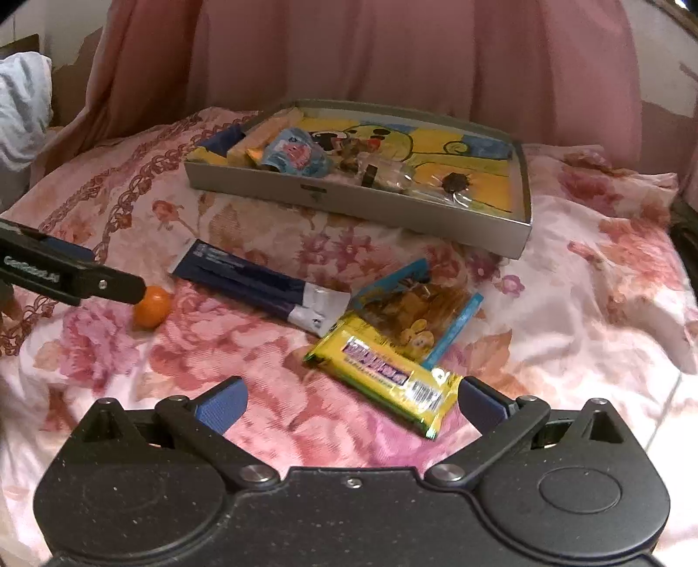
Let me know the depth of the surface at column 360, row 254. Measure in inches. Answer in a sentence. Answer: Seen from the camera, the surface at column 360, row 254 lies at a depth of 11 inches.
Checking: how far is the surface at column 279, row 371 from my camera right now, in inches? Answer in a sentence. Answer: The estimated depth of the surface at column 279, row 371 from the camera is 9 inches.
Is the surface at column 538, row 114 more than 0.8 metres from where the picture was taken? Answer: No.
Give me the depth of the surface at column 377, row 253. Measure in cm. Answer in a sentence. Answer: The surface at column 377, row 253 is at a depth of 28 centimetres.
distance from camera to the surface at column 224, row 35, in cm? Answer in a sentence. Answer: The distance from the camera to the surface at column 224, row 35 is 43 centimetres.
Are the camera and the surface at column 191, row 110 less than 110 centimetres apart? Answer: Yes.
